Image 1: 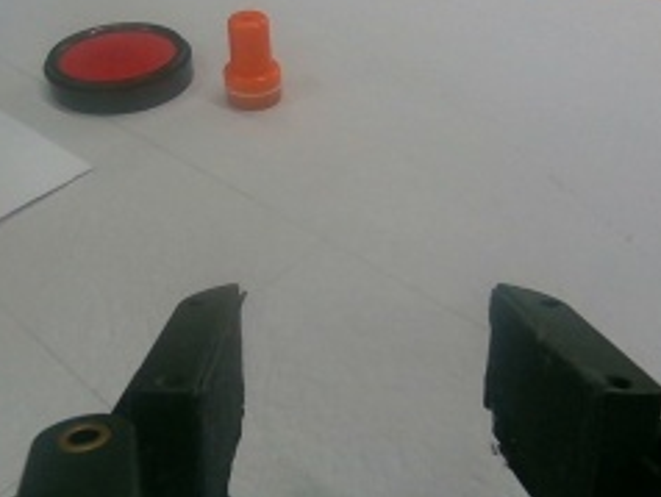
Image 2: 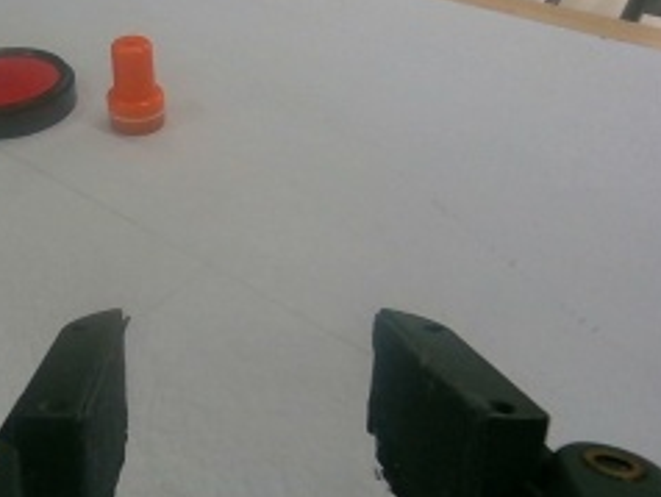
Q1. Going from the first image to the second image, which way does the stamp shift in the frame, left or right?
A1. left

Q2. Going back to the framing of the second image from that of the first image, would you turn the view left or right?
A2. right

